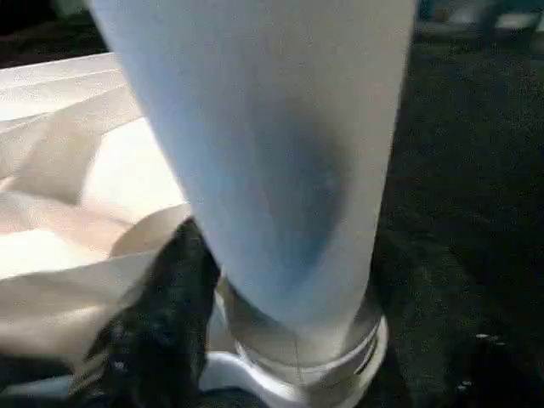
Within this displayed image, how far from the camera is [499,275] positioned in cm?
15.8

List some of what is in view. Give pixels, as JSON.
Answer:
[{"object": "corner socket", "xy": [297, 358]}]
